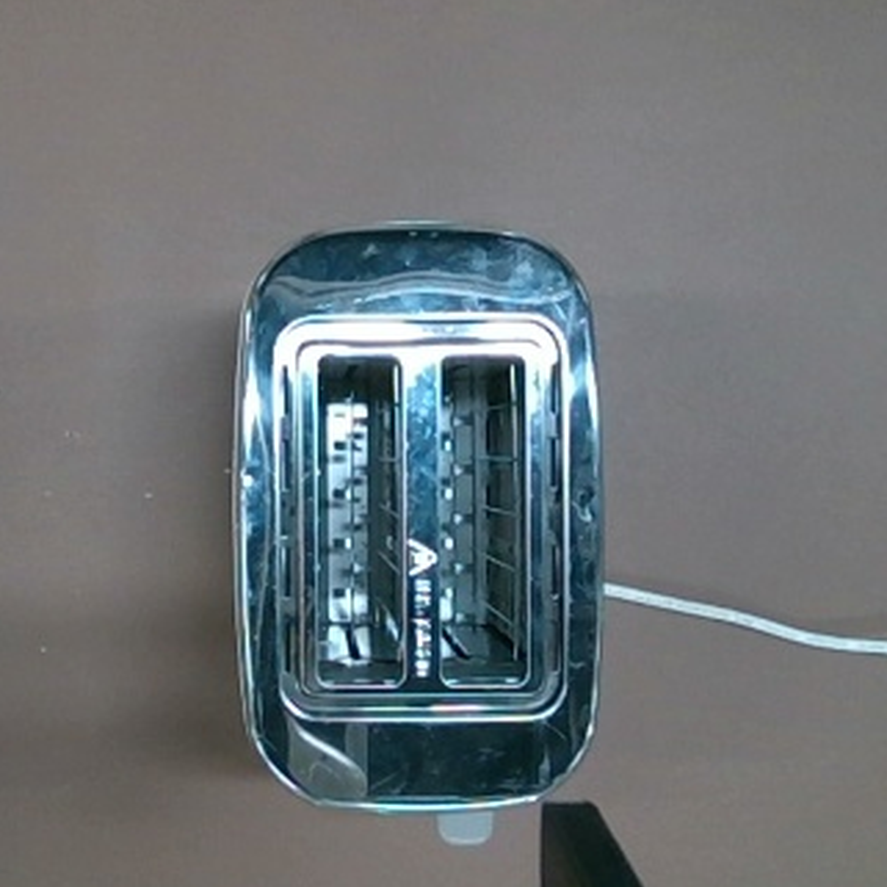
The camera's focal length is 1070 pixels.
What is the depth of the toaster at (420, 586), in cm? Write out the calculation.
Physical size ≈ 24.5 cm
Edge pixels: (420, 227), (420, 808)
Size in the image = 808 − 227 = 581 px
Depth = focal length × physical size / size in the image = 1070 × 24.5 / 581 = 45.1 cm
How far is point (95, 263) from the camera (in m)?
0.636
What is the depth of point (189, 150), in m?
0.637
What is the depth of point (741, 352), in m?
0.632
